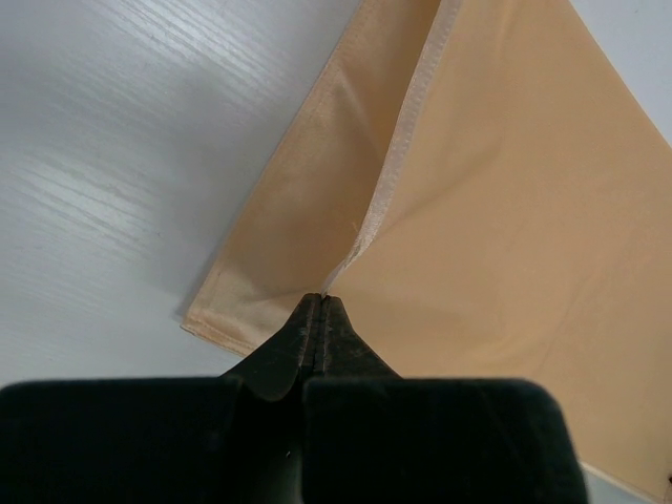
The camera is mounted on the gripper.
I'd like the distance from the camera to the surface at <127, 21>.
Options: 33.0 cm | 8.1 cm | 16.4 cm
16.4 cm

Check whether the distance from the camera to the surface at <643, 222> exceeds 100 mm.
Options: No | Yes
Yes

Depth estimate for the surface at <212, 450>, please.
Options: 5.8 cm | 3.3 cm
3.3 cm

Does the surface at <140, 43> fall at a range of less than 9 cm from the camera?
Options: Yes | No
No

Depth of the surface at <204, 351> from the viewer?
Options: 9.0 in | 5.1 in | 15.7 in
9.0 in

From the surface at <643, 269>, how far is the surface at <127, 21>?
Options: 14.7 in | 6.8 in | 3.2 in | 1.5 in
14.7 in

